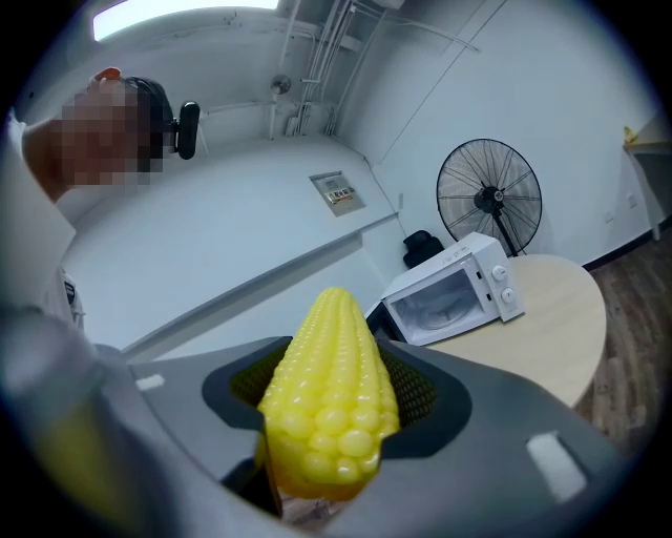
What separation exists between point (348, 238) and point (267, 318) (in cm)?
105.1

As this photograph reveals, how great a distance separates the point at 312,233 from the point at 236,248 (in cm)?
61.1

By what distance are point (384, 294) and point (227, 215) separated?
1.293 meters

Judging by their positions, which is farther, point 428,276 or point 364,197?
point 364,197

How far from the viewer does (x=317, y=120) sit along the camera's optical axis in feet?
5.553

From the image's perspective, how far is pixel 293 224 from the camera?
4.217 ft

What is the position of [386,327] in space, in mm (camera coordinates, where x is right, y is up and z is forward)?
(179, -224, 528)

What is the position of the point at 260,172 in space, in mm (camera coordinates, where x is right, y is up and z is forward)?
(-742, 899, 1345)

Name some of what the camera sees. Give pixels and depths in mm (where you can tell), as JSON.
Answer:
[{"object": "black fan", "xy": [488, 199]}, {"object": "corn", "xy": [327, 404], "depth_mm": 55}]

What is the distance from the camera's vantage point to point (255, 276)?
1053mm

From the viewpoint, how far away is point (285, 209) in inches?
51.39

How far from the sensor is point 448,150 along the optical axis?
1.111m

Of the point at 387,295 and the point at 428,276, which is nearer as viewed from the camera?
the point at 428,276

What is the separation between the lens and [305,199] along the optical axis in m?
1.411

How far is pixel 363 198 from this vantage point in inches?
66.54

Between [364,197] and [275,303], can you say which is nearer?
[275,303]

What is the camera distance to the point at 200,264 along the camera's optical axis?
0.930m

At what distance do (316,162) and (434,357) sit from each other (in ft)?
6.589
